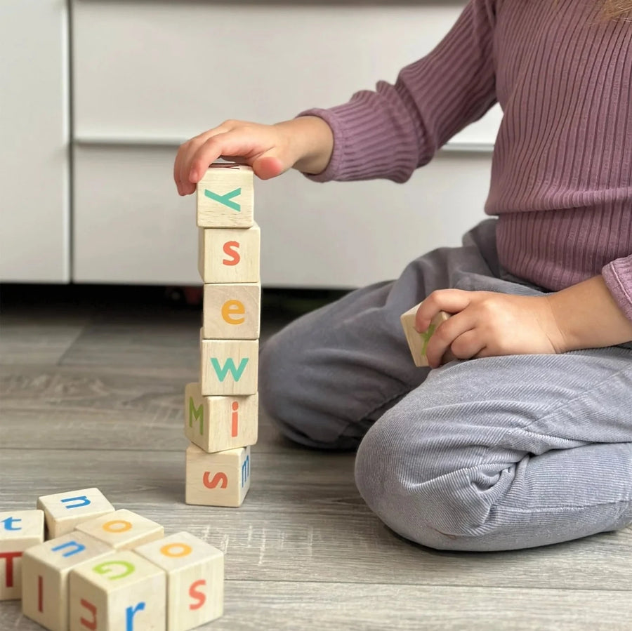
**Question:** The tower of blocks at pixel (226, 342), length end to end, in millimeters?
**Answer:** 237 millimeters.

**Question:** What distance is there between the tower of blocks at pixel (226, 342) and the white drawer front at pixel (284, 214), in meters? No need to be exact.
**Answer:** 0.53 meters.

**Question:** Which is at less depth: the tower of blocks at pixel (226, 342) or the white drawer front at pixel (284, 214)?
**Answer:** The tower of blocks.

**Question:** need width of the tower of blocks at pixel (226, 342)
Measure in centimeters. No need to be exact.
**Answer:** 4 centimeters.

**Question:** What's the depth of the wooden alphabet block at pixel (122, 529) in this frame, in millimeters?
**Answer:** 898 millimeters.

